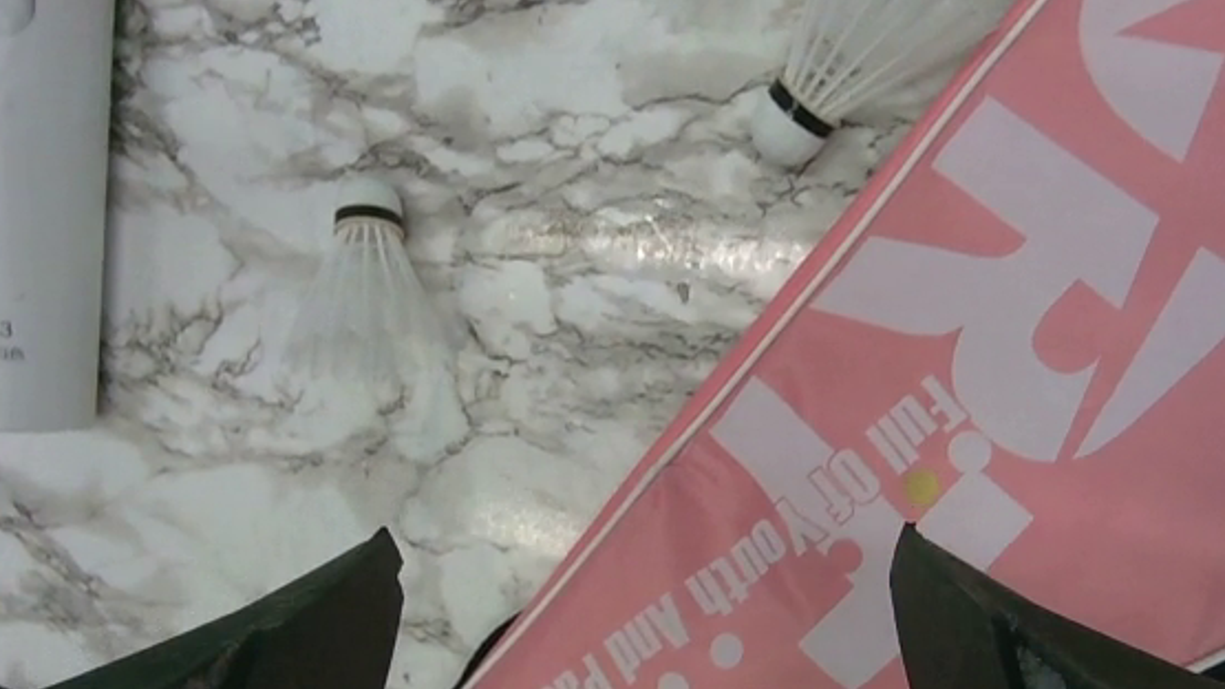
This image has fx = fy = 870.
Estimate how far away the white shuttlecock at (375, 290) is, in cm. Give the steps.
Actual size ≈ 4.7 cm
Opposite edges: (320, 270), (434, 312)
Size in the image = √((434 - 320)² + (312 - 270)²) = 121 px
Distance from the camera = focal length · actual size / size in the image = 870 · 4.7 / 121 = 33.8 cm
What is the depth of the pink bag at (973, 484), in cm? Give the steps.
Actual size ≈ 17.2 cm
Opposite edges: (767, 315), (1193, 666)
Size in the image = √((1193 - 767)² + (666 - 315)²) = 552 px
Distance from the camera = focal length · actual size / size in the image = 870 · 17.2 / 552 = 27.1 cm
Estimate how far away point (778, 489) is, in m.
0.298
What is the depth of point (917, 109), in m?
0.298
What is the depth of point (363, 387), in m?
0.376
